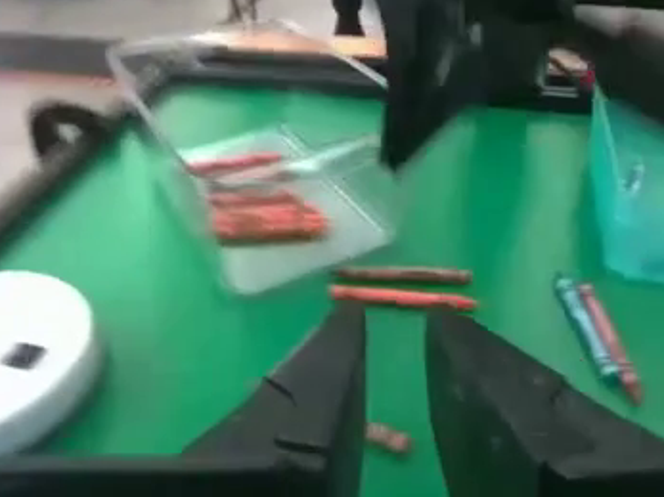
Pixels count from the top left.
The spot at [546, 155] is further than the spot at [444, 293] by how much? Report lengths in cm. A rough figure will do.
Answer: about 13 centimetres
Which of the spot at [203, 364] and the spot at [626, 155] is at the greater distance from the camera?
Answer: the spot at [626, 155]
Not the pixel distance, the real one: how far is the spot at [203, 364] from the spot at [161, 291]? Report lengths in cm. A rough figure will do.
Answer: about 7 centimetres
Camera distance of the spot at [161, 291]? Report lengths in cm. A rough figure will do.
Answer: about 41 centimetres
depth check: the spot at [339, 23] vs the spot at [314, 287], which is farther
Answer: the spot at [339, 23]
